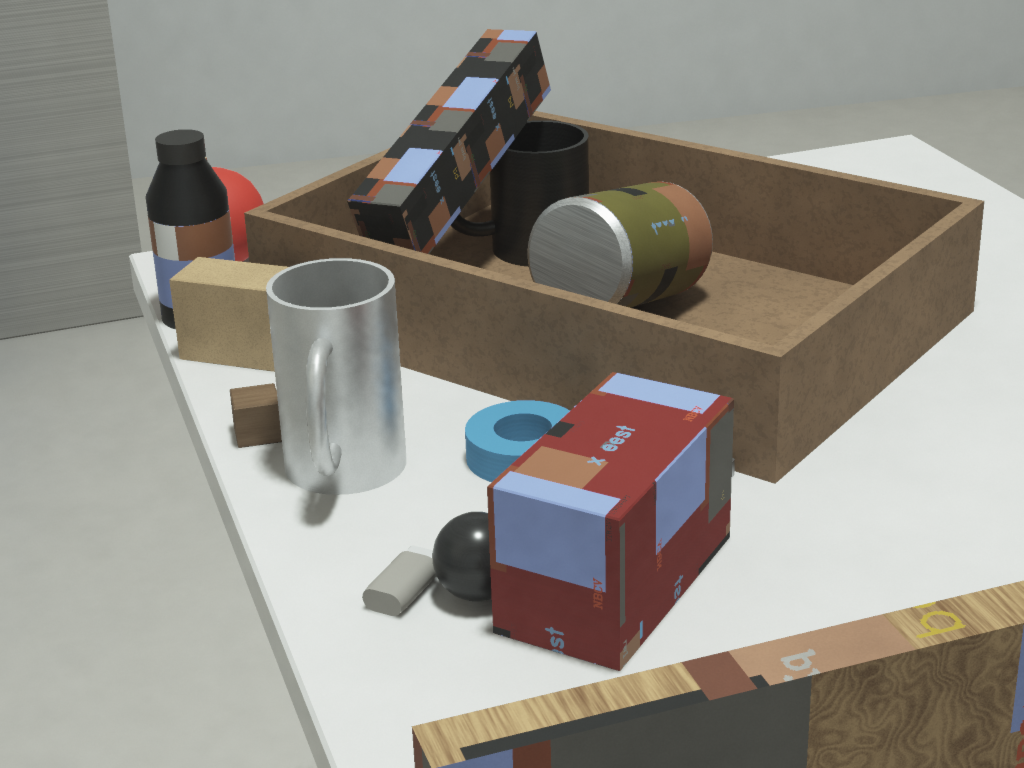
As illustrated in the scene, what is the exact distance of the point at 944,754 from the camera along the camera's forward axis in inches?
21.56

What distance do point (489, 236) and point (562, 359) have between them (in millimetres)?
276

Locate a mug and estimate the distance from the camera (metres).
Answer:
(338, 375), 0.901 metres

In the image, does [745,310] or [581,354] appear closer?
[581,354]

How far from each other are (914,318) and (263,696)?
1067mm

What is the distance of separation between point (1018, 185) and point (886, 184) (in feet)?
7.205

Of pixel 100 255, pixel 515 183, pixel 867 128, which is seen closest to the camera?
pixel 515 183

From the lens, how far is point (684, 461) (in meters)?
0.804

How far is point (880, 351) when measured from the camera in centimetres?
100.3

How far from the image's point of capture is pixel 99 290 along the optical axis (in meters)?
2.742

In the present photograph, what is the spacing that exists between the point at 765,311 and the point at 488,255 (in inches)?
8.14

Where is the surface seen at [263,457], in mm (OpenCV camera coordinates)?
(-138, 41, 972)

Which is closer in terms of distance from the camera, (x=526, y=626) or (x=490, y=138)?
(x=526, y=626)

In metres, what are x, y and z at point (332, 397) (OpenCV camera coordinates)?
(-0.093, 0.007, 0.907)

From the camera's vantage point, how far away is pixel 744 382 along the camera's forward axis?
3.003 feet

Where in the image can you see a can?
(622, 244)

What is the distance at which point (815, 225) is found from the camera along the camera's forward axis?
1.148 m

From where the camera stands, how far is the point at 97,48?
8.471 feet

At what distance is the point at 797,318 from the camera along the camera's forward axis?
1.105m
